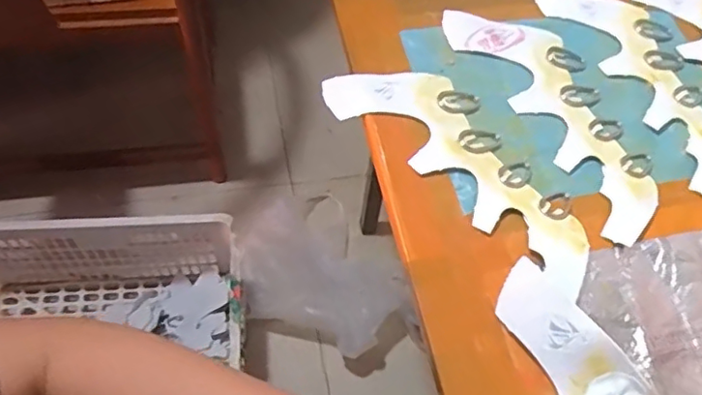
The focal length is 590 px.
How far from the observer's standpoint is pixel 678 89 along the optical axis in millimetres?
470

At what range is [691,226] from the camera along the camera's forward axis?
0.40 meters

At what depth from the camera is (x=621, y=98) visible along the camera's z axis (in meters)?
0.46

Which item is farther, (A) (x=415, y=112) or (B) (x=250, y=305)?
(B) (x=250, y=305)

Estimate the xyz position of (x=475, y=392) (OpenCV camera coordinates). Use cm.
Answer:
(7.1, 11.2, 34.1)

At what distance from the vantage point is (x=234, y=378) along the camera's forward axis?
1.016 ft

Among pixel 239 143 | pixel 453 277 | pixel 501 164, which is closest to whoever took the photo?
pixel 453 277

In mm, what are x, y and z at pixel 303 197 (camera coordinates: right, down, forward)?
(-100, 1, 1243)

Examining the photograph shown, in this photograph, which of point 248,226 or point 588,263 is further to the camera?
point 248,226

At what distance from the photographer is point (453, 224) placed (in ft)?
1.29

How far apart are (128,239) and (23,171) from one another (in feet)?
1.03

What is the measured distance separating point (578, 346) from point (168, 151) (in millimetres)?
976

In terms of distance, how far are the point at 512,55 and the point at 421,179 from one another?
14.7cm

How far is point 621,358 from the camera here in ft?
1.09

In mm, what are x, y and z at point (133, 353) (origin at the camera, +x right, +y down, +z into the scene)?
(-110, 79, 300)

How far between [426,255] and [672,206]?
17.8 cm

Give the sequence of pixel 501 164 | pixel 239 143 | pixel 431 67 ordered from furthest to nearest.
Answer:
pixel 239 143, pixel 431 67, pixel 501 164

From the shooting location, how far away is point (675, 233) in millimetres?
398

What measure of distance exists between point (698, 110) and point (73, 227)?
847mm

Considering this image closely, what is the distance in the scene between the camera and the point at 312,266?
1107 millimetres

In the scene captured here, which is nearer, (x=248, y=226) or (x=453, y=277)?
(x=453, y=277)

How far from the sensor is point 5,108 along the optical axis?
4.445 feet

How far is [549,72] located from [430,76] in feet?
0.32
